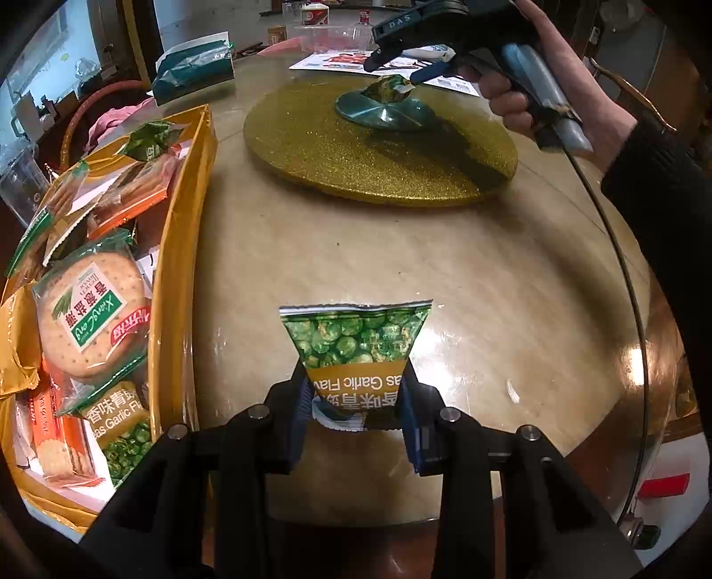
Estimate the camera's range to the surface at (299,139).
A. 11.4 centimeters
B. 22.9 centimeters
B.
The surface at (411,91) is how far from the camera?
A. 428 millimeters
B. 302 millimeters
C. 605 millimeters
B.
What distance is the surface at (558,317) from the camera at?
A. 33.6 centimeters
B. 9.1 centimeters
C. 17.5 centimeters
C.
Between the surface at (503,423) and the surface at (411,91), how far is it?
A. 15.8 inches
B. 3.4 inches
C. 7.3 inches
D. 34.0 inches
A.
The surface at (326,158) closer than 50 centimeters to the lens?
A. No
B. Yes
B.
